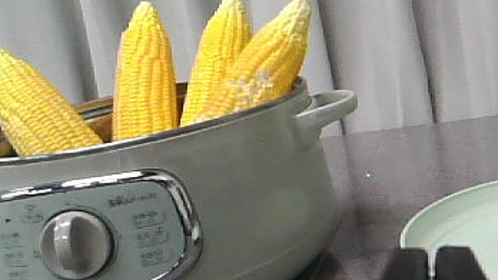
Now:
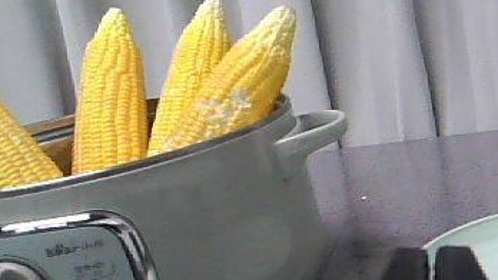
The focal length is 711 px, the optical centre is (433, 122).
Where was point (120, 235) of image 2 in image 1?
[170, 189]
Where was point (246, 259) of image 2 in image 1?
[272, 214]
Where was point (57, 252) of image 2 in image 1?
[118, 202]
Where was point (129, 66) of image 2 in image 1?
[160, 53]
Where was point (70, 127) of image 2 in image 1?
[108, 108]
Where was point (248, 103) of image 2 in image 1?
[270, 83]
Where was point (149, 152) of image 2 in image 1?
[181, 127]
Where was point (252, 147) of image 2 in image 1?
[276, 119]
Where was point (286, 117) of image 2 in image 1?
[303, 96]
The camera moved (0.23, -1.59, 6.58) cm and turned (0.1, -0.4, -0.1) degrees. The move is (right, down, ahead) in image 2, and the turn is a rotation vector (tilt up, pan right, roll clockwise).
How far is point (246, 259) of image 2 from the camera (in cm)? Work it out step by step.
In image 1: (272, 214)
Lens distortion: small
Corrected for the turn = (272, 214) rotated by (-0.1, 0.4, 0.1) degrees = (277, 215)
Parallax in y = 215 - 259 = -44 px
Pixels from centre = 215 - 122 = 93 px
Depth = (focal length · move down - pixels from centre · move ahead) / parallax = (711 · (-1.59) - 93 · 6.58) / (-44) = (-1130.49 - 611.94) / (-44) = -1742.43 / (-44) = 39.6 cm
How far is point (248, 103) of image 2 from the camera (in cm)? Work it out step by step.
In image 1: (270, 83)
Lens distortion: small
Corrected for the turn = (270, 83) rotated by (-0.1, 0.4, 0.1) degrees = (275, 84)
Parallax in x = 275 - 248 = 27 px
Pixels from centre = 275 - 433 = -158 px
Depth = (focal length · move right - pixels from centre · move ahead) / parallax = (711 · 0.23 - (-158) · 6.58) / 27 = (163.53 - (-1039.64)) / 27 = 1203.17 / 27 = 44.6 cm
